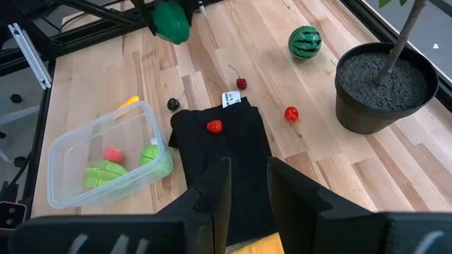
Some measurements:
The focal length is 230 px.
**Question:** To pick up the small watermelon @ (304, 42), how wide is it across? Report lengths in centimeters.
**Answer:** ~6.1 cm

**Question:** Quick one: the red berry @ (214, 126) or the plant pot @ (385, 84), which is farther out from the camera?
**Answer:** the red berry

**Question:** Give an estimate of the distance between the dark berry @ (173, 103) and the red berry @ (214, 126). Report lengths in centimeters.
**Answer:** ~10.8 cm

